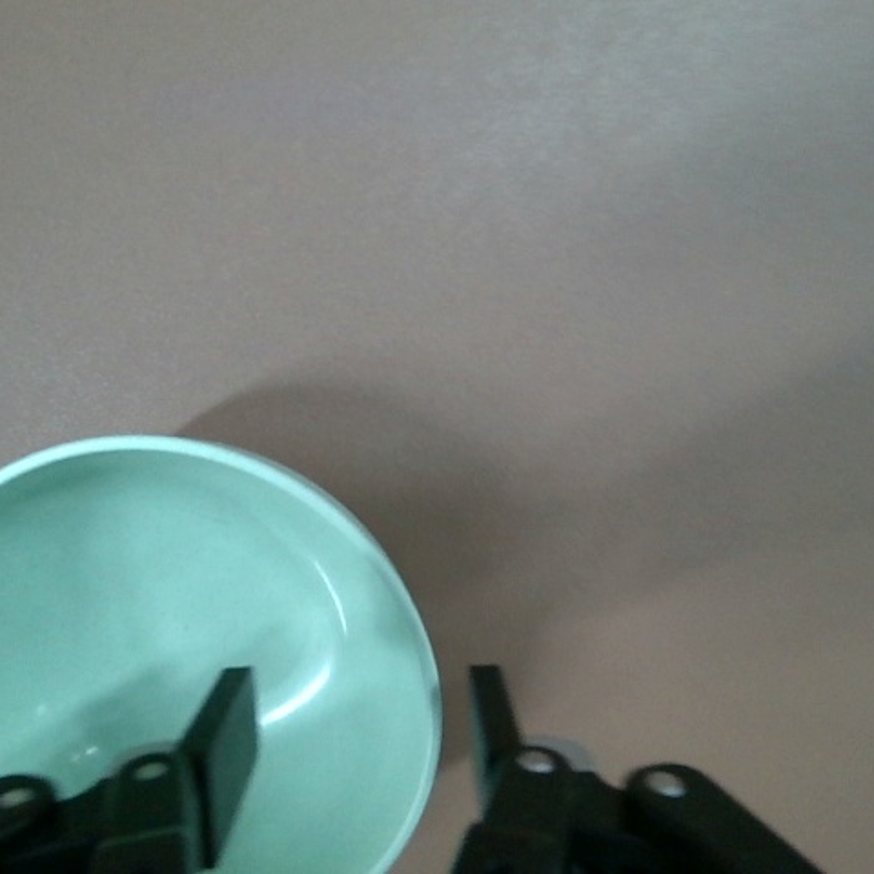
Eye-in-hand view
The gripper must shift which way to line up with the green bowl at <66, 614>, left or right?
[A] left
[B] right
A
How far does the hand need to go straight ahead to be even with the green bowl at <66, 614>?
2.0 centimetres
